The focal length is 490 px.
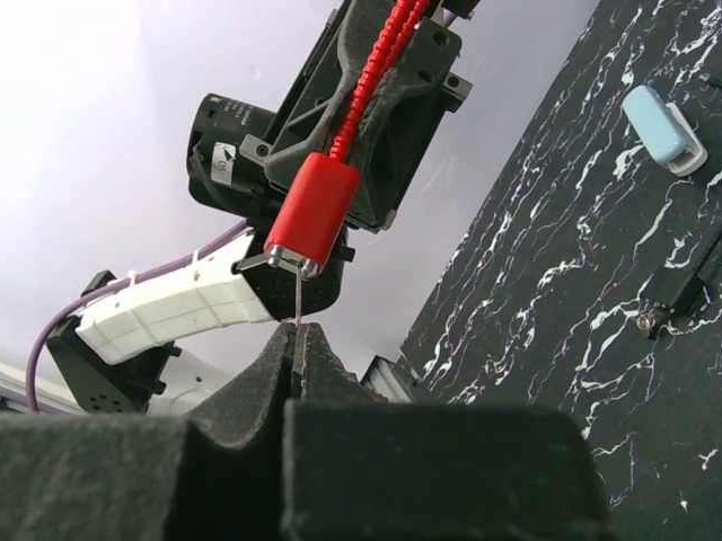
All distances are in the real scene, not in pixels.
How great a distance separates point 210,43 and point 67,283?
0.43 metres

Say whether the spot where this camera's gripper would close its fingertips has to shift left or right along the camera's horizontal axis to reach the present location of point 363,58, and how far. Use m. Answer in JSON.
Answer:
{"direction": "right", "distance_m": 0.020}

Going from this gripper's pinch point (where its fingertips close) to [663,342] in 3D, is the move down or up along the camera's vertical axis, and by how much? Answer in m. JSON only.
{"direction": "down", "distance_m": 0.039}

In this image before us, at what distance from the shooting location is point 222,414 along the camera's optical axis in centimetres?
7.6

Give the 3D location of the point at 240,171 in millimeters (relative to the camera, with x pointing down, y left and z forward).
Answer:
(-62, 75, 302)

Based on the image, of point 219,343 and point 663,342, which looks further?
point 219,343

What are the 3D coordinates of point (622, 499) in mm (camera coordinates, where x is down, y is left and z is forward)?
(173, -195, 378)

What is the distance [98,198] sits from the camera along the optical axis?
0.72m

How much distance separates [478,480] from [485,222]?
0.77m

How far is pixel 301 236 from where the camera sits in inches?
5.65

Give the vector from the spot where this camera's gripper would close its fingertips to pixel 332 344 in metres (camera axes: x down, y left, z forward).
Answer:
(0.110, 0.032, 0.707)

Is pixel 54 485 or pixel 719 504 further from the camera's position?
pixel 719 504

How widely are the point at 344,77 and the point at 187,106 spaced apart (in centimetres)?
64.1

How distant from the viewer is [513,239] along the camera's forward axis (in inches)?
26.76

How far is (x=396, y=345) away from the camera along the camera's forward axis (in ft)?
2.88

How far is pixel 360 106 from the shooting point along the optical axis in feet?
0.47

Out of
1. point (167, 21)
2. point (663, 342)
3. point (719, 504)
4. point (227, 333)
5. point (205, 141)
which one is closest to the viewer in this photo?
point (205, 141)

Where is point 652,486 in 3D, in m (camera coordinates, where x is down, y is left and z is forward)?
(0.156, -0.209, 0.364)

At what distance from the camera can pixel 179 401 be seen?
45.7 centimetres

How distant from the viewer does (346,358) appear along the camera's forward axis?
866 mm

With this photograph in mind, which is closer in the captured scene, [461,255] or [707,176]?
[707,176]

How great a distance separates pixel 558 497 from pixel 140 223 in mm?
799

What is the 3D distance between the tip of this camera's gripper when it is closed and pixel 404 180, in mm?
109

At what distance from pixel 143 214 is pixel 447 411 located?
790 millimetres

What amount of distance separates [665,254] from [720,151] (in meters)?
0.10

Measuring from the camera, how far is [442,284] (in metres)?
0.81

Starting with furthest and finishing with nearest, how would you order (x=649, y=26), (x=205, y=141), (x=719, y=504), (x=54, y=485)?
1. (x=649, y=26)
2. (x=719, y=504)
3. (x=205, y=141)
4. (x=54, y=485)
